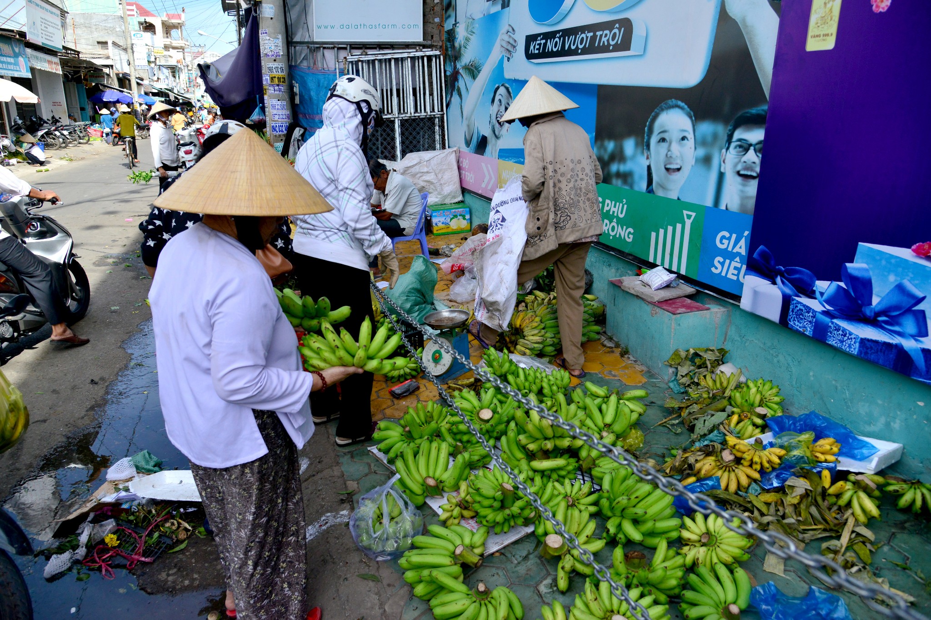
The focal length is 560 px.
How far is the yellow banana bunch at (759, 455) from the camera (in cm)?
321.9
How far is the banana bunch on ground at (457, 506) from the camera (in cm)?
304.7
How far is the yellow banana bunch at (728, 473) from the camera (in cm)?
322.3
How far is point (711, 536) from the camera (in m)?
2.76
